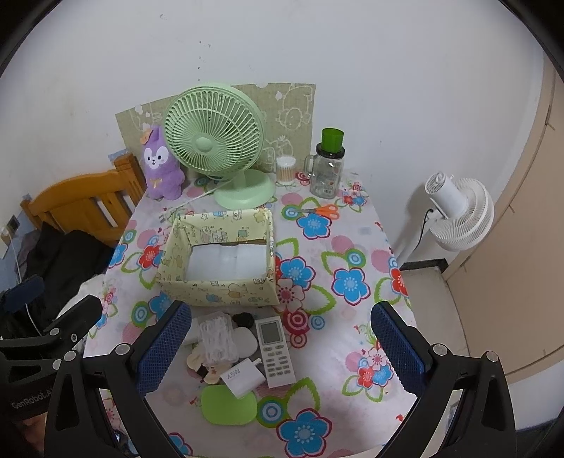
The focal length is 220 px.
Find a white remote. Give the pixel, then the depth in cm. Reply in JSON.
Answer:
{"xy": [275, 352], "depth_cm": 31.6}

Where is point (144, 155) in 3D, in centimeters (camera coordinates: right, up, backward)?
(-39.7, 25.1, -51.0)

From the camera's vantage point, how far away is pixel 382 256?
456 millimetres

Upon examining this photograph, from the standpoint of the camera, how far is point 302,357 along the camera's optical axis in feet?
1.074

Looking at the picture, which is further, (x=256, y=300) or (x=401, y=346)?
(x=256, y=300)

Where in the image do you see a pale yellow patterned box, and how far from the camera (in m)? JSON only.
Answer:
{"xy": [215, 291], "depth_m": 0.322}

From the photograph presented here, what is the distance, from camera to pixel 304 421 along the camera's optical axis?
0.255 metres

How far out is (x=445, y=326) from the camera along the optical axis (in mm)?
1004

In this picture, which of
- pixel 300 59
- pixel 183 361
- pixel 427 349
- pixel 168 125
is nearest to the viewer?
pixel 427 349

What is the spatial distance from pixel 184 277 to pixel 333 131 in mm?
464

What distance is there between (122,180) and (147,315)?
48.8 centimetres

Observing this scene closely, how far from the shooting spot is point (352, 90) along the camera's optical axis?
46.5 cm

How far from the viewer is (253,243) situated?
469 millimetres

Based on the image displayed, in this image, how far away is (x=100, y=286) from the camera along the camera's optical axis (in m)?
0.556

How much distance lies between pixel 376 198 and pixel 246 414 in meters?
0.797

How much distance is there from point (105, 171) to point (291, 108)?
0.687 meters

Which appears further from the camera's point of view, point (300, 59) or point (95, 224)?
point (95, 224)

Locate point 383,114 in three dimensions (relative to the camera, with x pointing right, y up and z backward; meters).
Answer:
(0.307, 0.377, -0.514)

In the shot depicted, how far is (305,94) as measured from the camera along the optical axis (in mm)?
479
